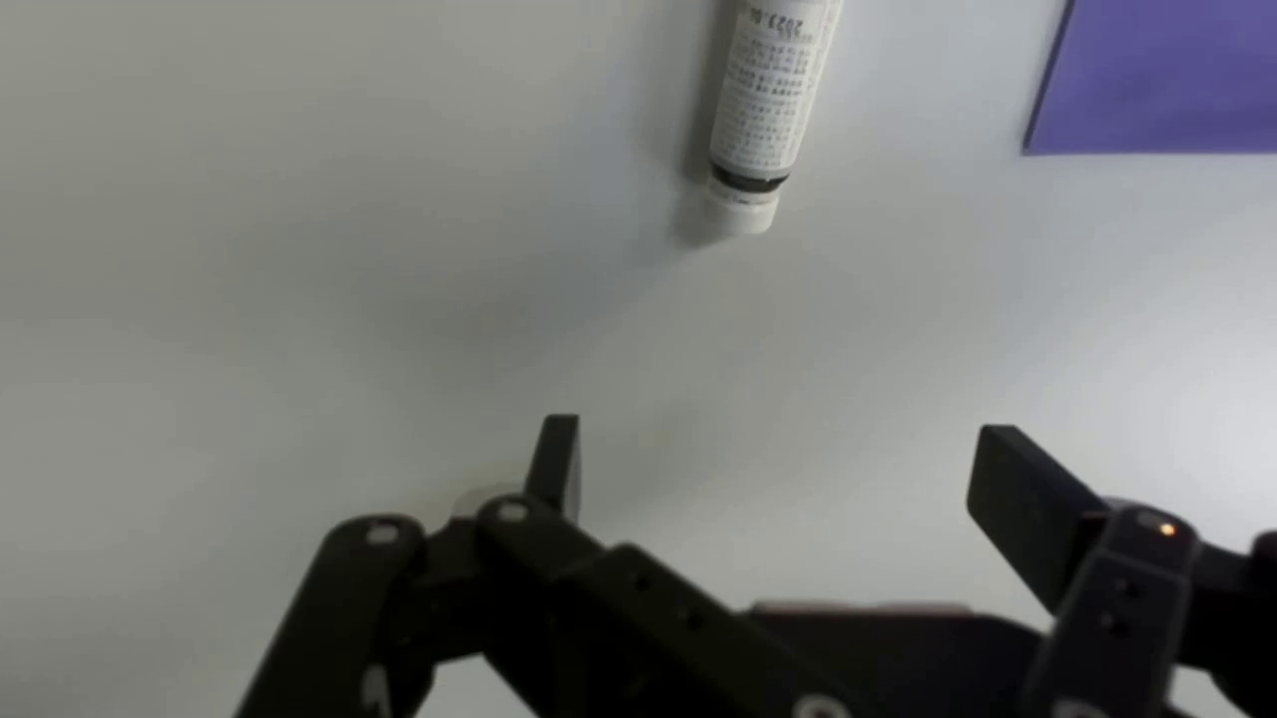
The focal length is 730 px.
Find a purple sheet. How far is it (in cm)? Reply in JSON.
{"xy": [1159, 86], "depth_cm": 19.6}
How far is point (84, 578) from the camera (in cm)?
37.4
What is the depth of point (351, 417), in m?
0.293
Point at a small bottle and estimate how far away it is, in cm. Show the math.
Location: (782, 38)
Opposite edges: (720, 103), (806, 122)
Size in the image = √((806 − 720)² + (122 − 103)²) = 88 px
Actual size ≈ 2.2 cm
Distance from the camera = focal length × actual size / size in the image = 730 × 2.2 / 88 = 18.3 cm
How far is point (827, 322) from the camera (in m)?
0.253
